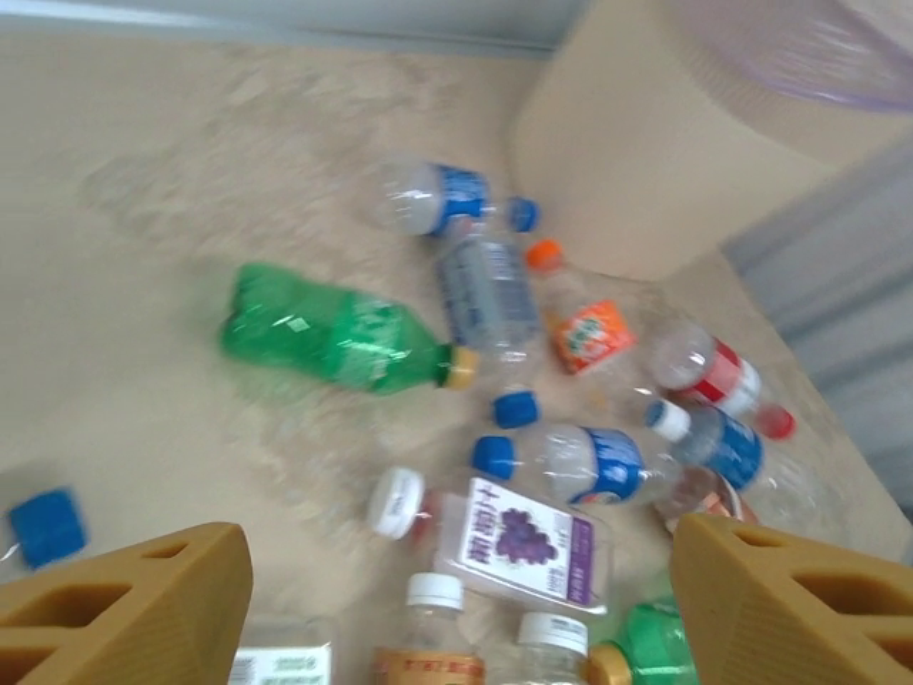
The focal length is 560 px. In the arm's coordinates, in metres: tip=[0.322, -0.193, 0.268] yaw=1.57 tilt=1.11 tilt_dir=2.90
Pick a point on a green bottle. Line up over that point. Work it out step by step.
Green bottle: pixel (353, 338)
Where the gripper would land: (250, 647)
Offset right in the image ≈ 0.023 m
Offset up in the image ≈ 0.159 m
Image right, in the arm's axes = (cos(yaw), sin(yaw)) = (cos(1.57), sin(1.57)) = (0.001, 1.000)
Image up, in the arm's axes = (-sin(yaw), cos(yaw)) = (-1.000, 0.001)
Move = offset right * image right + offset up * image up = 0.023 * (0.001, 1.000) + 0.159 * (-1.000, 0.001) = (-0.159, 0.023) m
Target = tip + move = (0.322, -0.193) + (-0.159, 0.023) = (0.163, -0.170) m
Distance to move = sqrt((-0.159)^2 + 0.023^2) = 0.161 m
Lined up before moving (within 0.02 m)? 0.161 >= 0.02, so no
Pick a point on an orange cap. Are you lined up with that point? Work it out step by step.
Orange cap: pixel (547, 256)
Where the gripper would land: (250, 647)
Offset right in the image ≈ 0.182 m
Offset up in the image ≈ 0.301 m
Image right, in the arm's axes = (cos(yaw), sin(yaw)) = (cos(1.57), sin(1.57)) = (0.001, 1.000)
Image up, in the arm's axes = (-sin(yaw), cos(yaw)) = (-1.000, 0.001)
Move = offset right * image right + offset up * image up = 0.182 * (0.001, 1.000) + 0.301 * (-1.000, 0.001) = (-0.301, 0.182) m
Target = tip + move = (0.322, -0.193) + (-0.301, 0.182) = (0.021, -0.011) m
Distance to move = sqrt((-0.301)^2 + 0.182^2) = 0.352 m
Lined up (within 0.02 m)? 0.352 >= 0.02, so no
